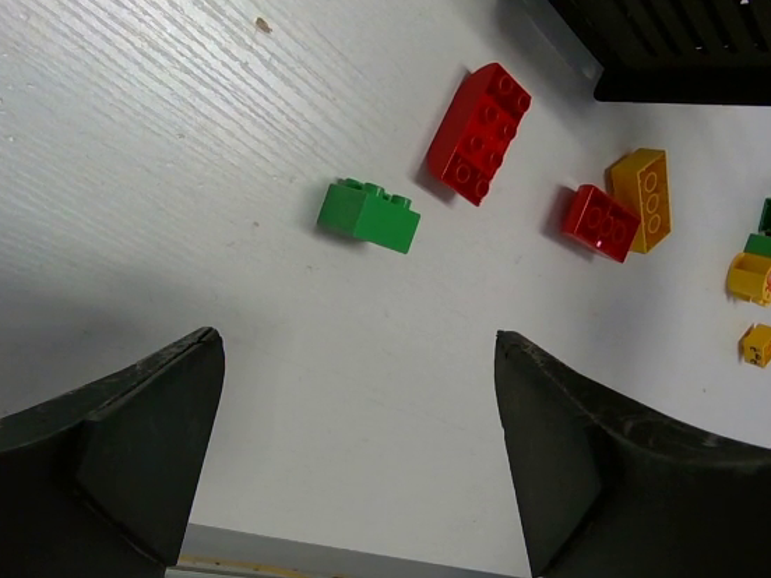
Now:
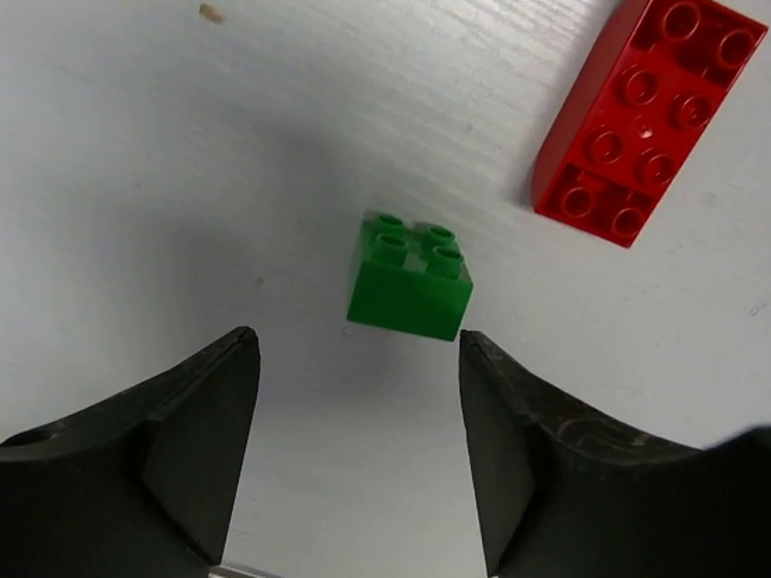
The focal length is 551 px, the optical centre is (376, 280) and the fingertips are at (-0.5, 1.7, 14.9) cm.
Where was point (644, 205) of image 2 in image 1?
[488, 180]
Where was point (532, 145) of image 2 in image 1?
[424, 146]
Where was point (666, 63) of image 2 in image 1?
[496, 105]
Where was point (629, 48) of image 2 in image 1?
[484, 94]
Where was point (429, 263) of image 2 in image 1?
[390, 200]
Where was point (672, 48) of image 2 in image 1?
[499, 98]
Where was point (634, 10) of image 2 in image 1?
[482, 77]
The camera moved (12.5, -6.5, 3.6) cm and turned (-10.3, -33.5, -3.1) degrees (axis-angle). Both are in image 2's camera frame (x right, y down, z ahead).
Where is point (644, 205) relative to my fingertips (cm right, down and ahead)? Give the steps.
Same point in image 1: (488, 180)
Lens distortion: small
Without the rotation = (488, 180) rotated by (10.3, 33.5, 3.1) degrees = (966, 26)
Parallax in x = 966 - 644 = 322 px
Pixels from centre = 966 - 376 = 590 px
Depth = (focal length × move right - pixels from centre × move ahead) / parallax = (551 × 12.5 - 590 × 3.6) / 322 = (6887.5 - 2124) / 322 = 4763.5 / 322 = 14.8 cm
Right of the camera = (x - centre x) × depth / focal length = (644 - 376) × 14.8 / 551 = 7.2 cm
Down from the camera = (y - centre y) × depth / focal length = (205 - 280) × 14.8 / 551 = -2.0 cm
Offset = (right, down, depth) - fingertips = (7.2, -2.0, 14.8) - (-0.5, 1.7, 14.9) = (7.7, -3.7, -0.1) cm
Would the fingertips close on that exact spot? no
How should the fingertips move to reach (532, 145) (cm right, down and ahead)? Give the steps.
Same point in image 1: (424, 146)
Lens distortion: small
Without the rotation = (424, 146) rotated by (10.3, 33.5, 3.1) degrees = (851, -11)
Parallax in x = 851 - 532 = 319 px
Pixels from centre = 851 - 376 = 475 px
Depth = (focal length × move right - pixels from centre × move ahead) / parallax = (551 × 12.5 - 475 × 3.6) / 319 = (6887.5 - 1710) / 319 = 5177.5 / 319 = 16.2 cm
Right of the camera = (x - centre x) × depth / focal length = (532 - 376) × 16.2 / 551 = 4.6 cm
Down from the camera = (y - centre y) × depth / focal length = (145 - 280) × 16.2 / 551 = -4.0 cm
Offset = (right, down, depth) - fingertips = (4.6, -4.0, 16.2) - (-0.5, 1.7, 14.9) = (5.1, -5.7, 1.3) cm
Would the fingertips close on that exact spot? no
